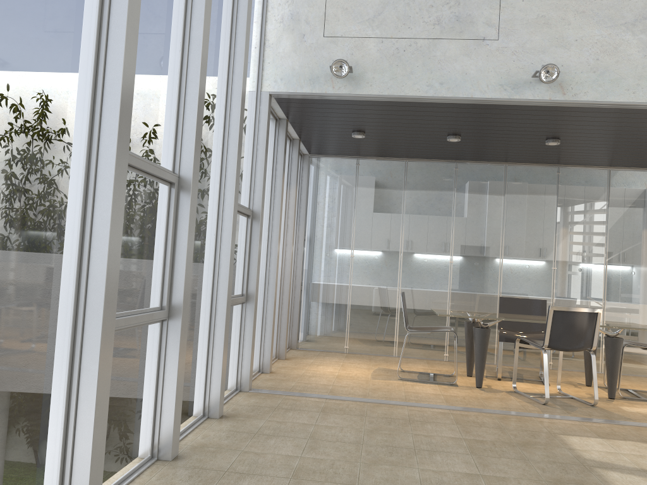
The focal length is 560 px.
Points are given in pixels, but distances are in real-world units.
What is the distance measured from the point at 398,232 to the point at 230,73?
405 centimetres

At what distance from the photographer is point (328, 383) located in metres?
5.57

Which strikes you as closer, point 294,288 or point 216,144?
point 216,144

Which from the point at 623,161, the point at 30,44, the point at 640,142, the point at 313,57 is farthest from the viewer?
the point at 623,161

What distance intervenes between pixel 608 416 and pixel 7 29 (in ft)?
16.9

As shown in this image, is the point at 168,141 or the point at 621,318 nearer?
the point at 168,141

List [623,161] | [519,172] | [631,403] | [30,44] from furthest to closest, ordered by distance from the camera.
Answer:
[519,172] → [623,161] → [631,403] → [30,44]

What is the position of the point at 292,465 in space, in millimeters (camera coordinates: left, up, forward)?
(178, -1271, 3189)

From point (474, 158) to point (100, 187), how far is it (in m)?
5.91

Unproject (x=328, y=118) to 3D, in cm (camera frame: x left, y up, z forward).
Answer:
(-6, 129, 584)

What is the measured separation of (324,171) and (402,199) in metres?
1.15

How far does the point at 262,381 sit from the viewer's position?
5.43 meters

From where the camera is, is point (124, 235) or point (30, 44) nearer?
point (30, 44)

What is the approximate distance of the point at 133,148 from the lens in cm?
270

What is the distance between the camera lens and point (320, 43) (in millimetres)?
5053

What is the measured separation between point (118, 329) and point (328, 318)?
5.15m

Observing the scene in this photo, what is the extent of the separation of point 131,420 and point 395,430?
1.96 meters

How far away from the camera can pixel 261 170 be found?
5.05 metres

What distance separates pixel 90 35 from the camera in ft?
7.45

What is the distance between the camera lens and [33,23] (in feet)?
6.27

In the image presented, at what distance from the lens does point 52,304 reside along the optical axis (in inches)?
83.2

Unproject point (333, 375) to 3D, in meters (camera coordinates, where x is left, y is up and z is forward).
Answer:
(-0.11, -1.42, 5.98)

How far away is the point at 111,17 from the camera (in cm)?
234
